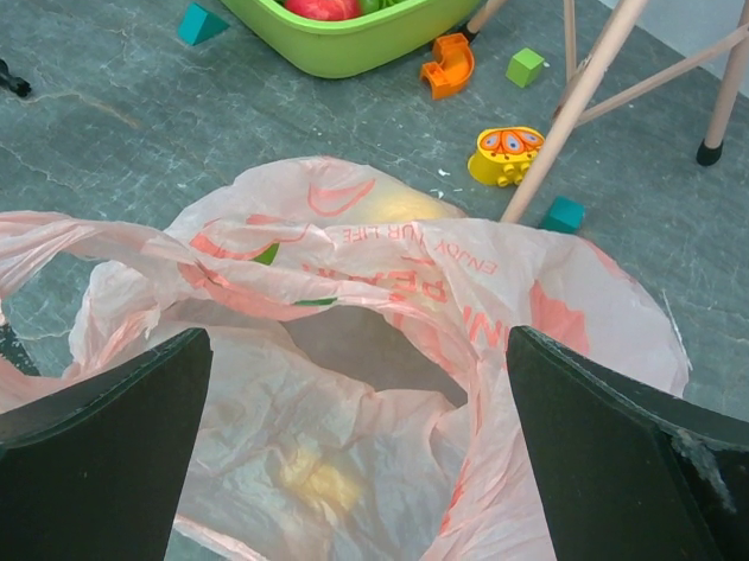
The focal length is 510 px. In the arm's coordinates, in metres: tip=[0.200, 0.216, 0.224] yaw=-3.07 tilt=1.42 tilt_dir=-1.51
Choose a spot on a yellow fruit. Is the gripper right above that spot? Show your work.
Yellow fruit: at (349, 483)
Spot straight below the gripper: (332, 463)
Gap right in the picture ≈ 0.011 m
Gap up in the picture ≈ -0.012 m
Picture right, in the arm's axes = (cos(yaw), sin(yaw)) = (cos(-3.07), sin(-3.07)) = (-0.997, -0.072)
Picture up, in the arm's axes = (-sin(yaw), cos(yaw)) = (0.072, -0.997)
Move = gap right · picture right + gap up · picture up = 0.011 · (-0.997, -0.072) + (-0.012) · (0.072, -0.997) = (-0.012, 0.011) m
Target = tip + move = (0.200, 0.216) + (-0.012, 0.011) = (0.188, 0.227) m
Length of the move = √((-0.012)² + 0.011²) = 0.016 m
Lined up (within 0.02 m)? 0.016 < 0.02, so yes
